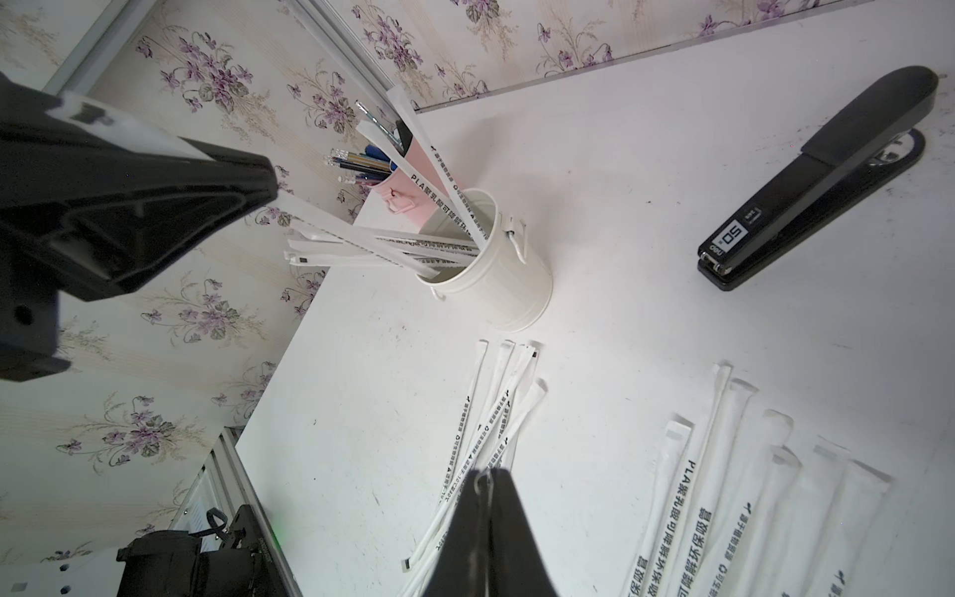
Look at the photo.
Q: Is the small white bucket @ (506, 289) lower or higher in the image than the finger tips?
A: higher
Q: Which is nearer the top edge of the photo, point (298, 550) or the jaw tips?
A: the jaw tips
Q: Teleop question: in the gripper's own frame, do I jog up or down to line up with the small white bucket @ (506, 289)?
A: down
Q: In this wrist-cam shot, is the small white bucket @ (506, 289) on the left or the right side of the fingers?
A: right
